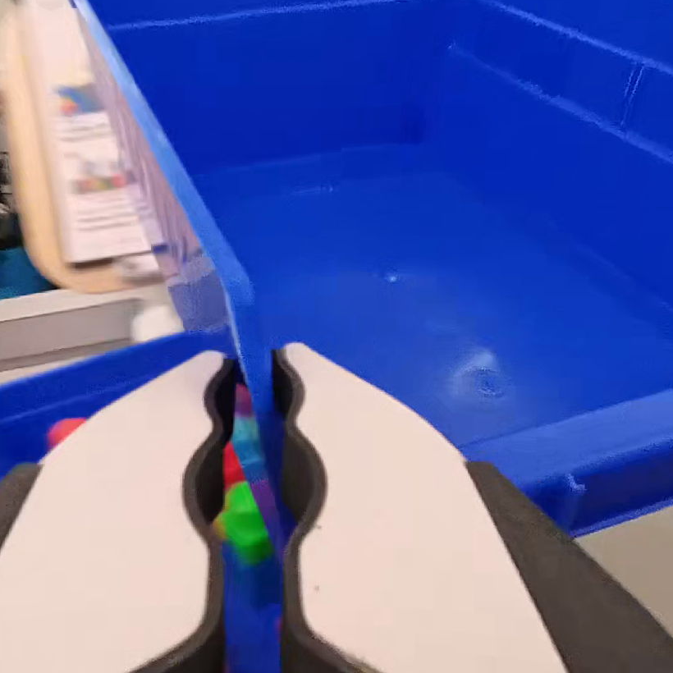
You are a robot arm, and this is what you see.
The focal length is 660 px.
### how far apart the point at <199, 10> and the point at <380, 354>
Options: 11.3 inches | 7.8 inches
7.8 inches

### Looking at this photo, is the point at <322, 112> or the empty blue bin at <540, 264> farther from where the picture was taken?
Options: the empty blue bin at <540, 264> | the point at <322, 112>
the point at <322, 112>

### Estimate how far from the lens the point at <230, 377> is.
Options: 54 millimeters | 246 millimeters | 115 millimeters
115 millimeters

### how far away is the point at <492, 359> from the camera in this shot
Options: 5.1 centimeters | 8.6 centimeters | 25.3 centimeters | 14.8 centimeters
25.3 centimeters

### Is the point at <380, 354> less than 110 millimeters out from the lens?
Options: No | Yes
No

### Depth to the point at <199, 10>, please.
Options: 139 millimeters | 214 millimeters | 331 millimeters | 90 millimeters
331 millimeters

